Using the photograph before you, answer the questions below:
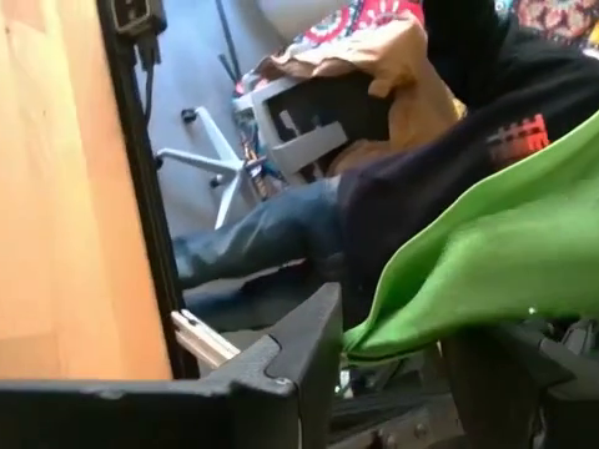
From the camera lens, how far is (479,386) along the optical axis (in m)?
0.063

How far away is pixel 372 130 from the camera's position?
1.427 metres

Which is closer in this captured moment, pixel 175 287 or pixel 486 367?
pixel 486 367

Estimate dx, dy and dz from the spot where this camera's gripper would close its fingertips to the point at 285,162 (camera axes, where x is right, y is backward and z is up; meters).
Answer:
(-0.075, -1.513, 0.264)

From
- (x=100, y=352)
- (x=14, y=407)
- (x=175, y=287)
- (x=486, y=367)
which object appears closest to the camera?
(x=14, y=407)

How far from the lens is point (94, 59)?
1.442ft

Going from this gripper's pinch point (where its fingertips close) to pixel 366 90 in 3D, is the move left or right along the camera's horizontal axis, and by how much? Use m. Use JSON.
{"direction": "right", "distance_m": 0.209}

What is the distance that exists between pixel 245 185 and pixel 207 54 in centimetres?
111.6

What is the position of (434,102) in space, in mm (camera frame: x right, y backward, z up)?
(443, -1283, 398)

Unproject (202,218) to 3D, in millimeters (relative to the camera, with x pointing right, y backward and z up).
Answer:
(-457, -1992, 26)

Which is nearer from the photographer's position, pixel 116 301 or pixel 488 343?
pixel 488 343

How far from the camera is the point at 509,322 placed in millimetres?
77

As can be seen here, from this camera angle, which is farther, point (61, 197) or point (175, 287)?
point (175, 287)

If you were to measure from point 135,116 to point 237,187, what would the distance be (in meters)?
1.609

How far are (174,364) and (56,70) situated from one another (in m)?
0.296

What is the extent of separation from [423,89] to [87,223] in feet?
3.875

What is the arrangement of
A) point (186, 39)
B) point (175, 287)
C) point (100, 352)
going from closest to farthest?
point (100, 352) < point (175, 287) < point (186, 39)

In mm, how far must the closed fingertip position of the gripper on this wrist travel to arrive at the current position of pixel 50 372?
292

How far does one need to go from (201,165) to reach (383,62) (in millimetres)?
1082

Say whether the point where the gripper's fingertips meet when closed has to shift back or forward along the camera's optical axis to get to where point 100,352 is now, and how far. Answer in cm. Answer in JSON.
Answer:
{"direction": "forward", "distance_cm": 23.4}

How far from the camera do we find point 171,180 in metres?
1.903

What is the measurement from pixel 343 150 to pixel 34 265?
130.6 centimetres

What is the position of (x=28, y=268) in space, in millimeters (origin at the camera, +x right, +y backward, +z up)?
(-198, -315, -33)

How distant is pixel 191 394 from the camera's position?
36 mm

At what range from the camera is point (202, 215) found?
2004mm

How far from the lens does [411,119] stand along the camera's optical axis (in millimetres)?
1347

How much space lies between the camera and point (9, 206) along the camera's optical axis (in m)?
0.318
